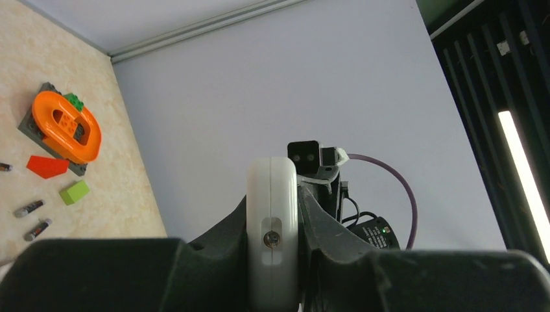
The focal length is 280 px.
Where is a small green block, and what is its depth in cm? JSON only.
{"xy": [74, 192], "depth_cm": 47.4}
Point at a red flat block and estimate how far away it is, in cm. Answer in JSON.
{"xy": [47, 166], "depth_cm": 43.3}
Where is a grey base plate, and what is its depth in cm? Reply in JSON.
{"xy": [30, 127], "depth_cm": 43.0}
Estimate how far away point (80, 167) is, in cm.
51.5
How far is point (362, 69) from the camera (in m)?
0.850
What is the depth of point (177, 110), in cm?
84.5
